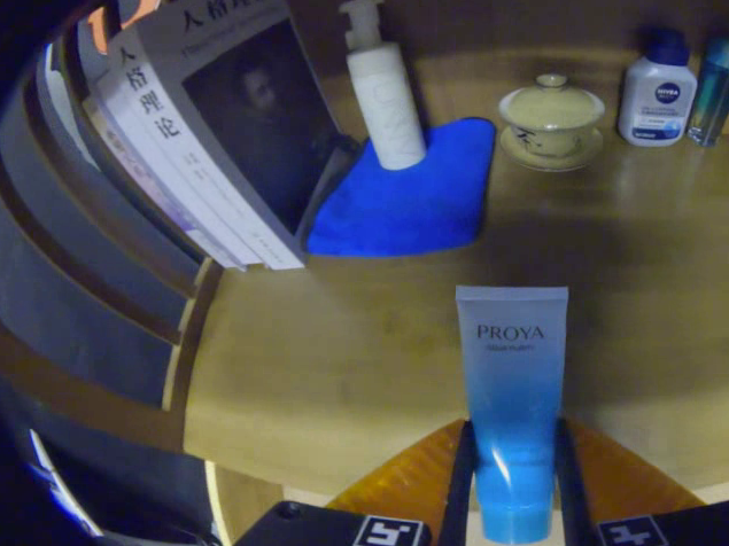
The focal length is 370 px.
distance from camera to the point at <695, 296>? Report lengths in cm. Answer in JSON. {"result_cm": 15.1}
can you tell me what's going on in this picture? a gripper is at a blue proya tube on a wooden surface, with books, a blue cloth, a pump bottle, a lidded cup and a couple of other bottles further back.
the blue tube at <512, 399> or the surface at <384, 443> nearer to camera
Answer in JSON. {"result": "blue tube at <512, 399>"}
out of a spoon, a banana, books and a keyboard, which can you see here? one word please books
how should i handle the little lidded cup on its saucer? lift it gently and keep it level so the lid doesn't slide off.
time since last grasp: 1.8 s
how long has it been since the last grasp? 1.8 seconds
